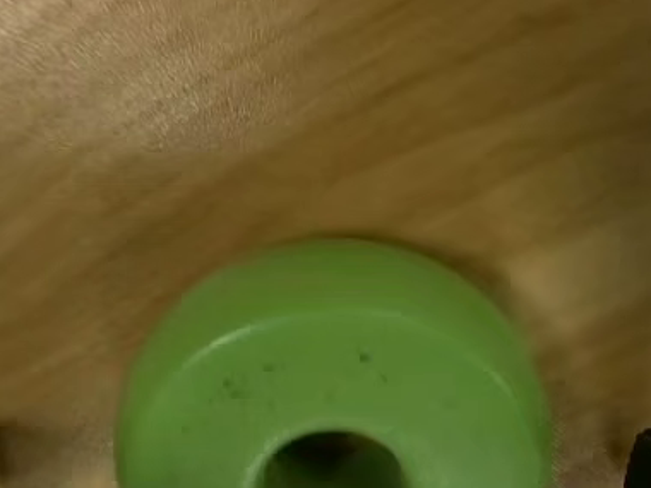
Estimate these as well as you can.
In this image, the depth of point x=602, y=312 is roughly 9.1 cm.
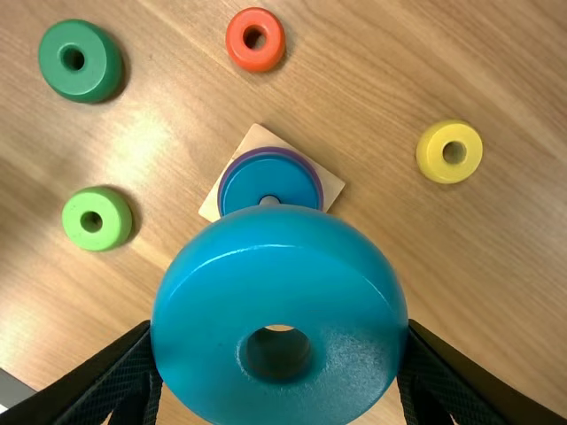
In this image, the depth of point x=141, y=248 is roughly 29.6 cm.
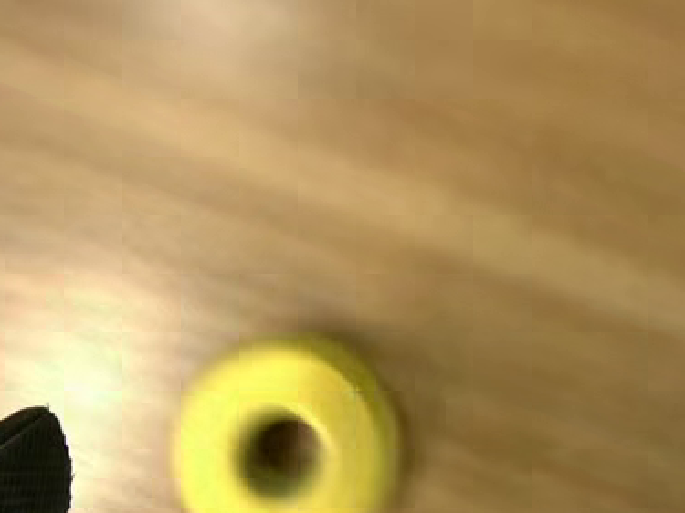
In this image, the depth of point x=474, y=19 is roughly 17.3 cm.
